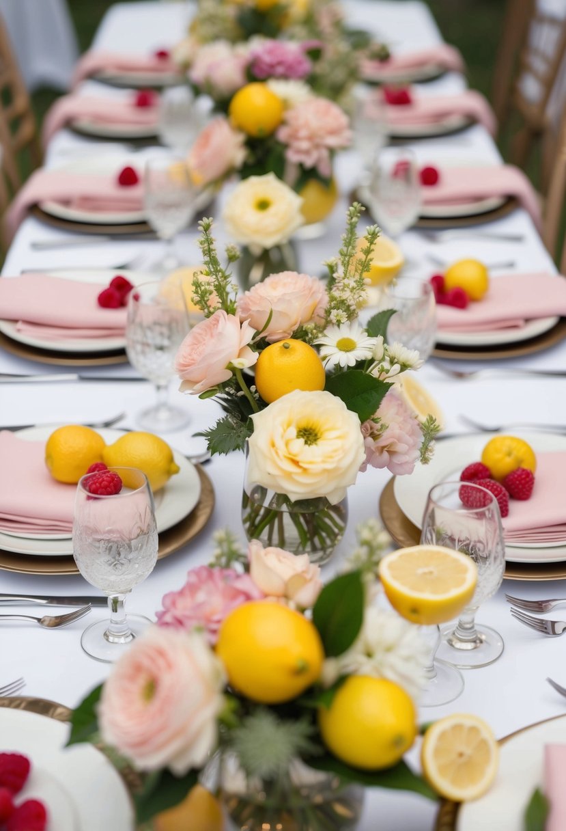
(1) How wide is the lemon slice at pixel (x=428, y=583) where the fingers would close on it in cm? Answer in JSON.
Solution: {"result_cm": 6.1}
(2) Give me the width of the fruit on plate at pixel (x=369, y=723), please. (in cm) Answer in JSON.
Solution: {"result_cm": 6.2}
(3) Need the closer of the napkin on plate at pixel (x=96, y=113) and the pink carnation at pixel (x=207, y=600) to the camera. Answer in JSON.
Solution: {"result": "pink carnation"}
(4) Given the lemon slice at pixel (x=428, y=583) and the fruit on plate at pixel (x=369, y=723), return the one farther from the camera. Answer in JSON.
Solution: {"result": "lemon slice"}
